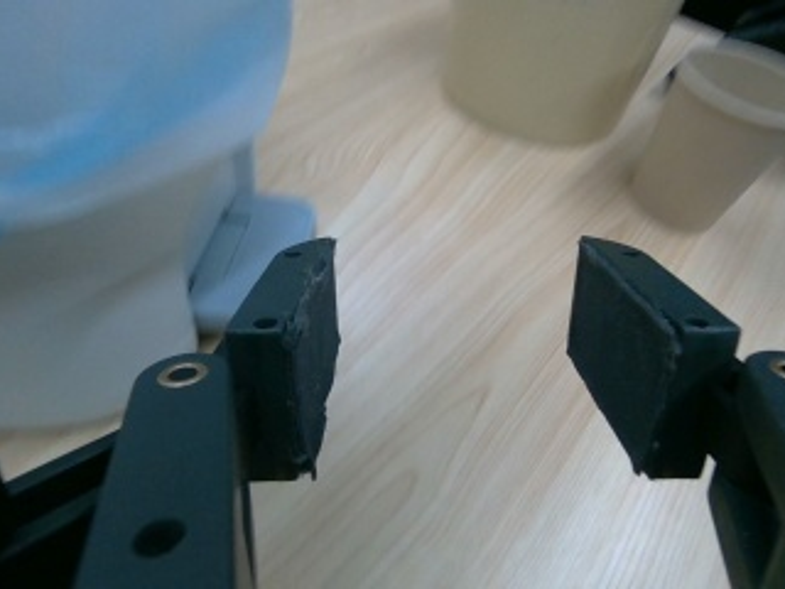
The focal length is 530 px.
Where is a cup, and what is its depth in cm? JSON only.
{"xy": [727, 136], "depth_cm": 25.9}
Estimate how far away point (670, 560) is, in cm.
19.3
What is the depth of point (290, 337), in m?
0.079
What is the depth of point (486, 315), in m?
0.254
